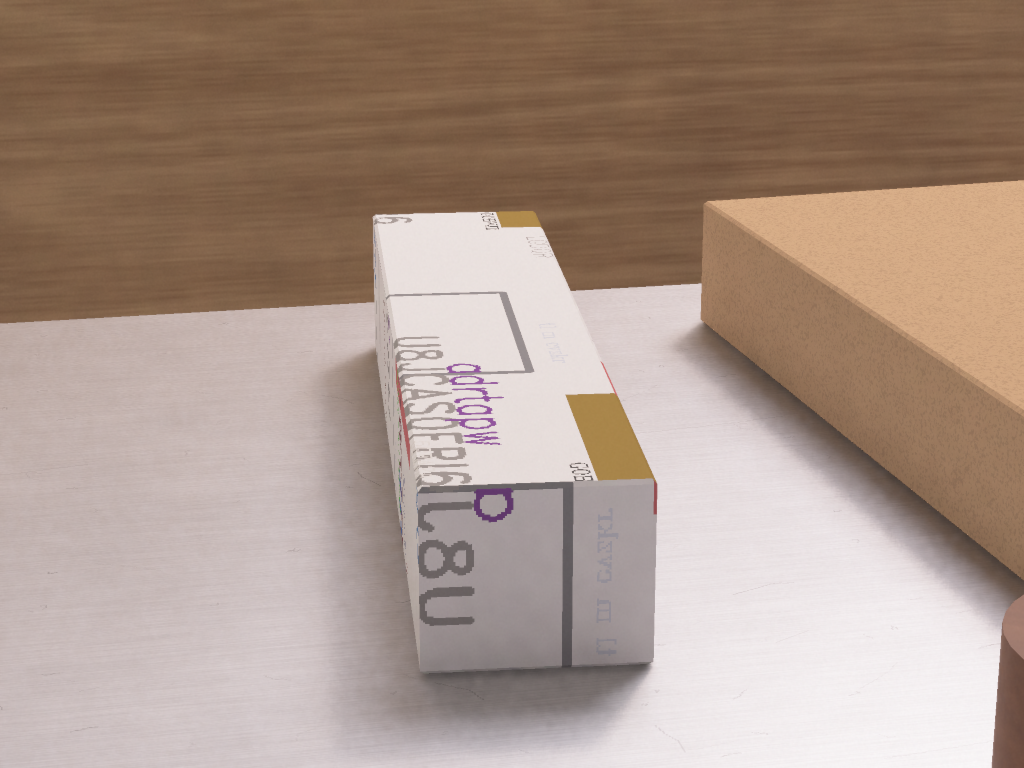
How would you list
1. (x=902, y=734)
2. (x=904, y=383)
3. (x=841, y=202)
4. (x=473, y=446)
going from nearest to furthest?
(x=902, y=734), (x=473, y=446), (x=904, y=383), (x=841, y=202)

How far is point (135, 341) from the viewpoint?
59.4 cm

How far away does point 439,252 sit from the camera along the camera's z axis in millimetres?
542

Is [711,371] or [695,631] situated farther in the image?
[711,371]

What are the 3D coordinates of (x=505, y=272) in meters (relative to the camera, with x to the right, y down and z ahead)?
(-0.002, -0.026, 0.525)

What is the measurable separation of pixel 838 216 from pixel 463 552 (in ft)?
0.73

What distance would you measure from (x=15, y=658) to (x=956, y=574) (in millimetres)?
183

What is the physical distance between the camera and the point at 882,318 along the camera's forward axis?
49.7 cm

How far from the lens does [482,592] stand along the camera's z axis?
39.8 centimetres

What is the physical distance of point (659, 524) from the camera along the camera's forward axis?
0.47m

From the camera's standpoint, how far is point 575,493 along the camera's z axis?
0.39 meters

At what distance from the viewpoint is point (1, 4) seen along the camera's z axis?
828 mm

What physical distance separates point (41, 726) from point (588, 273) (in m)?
0.55

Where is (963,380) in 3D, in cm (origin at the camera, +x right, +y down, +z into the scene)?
(9.2, -0.1, 45.9)

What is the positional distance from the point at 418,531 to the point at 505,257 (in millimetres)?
156

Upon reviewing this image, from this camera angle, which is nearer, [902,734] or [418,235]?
[902,734]

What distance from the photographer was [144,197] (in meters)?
0.86

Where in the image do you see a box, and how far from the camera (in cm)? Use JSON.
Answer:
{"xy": [508, 453], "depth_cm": 40.7}
